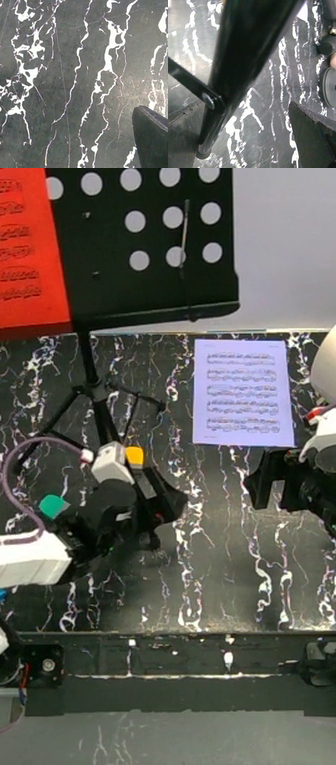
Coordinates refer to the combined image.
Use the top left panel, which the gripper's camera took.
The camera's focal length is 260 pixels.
the spot at 137,17 camera depth - 32 cm
the spot at 34,42 distance from lens - 34 cm
estimated depth of the spot at 27,104 - 33 cm
the spot at 86,115 distance from lens - 31 cm
camera-to-spot at 76,19 distance - 34 cm
depth at the spot at 143,56 - 31 cm
Distance (the spot at 140,92, the spot at 137,17) - 9 cm
